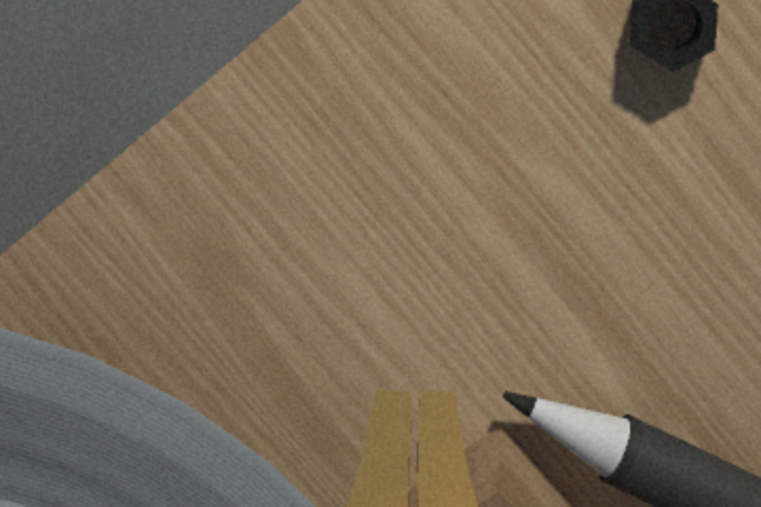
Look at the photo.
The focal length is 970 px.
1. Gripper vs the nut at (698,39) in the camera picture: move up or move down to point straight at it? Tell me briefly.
Up, in the image.
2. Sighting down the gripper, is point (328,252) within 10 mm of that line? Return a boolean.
False
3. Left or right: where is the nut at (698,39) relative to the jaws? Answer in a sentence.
I'd say right.
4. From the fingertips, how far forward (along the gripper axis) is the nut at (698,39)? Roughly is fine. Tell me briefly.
82 mm from the fingertips.
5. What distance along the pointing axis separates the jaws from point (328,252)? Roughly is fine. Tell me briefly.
Roughly 90 mm.
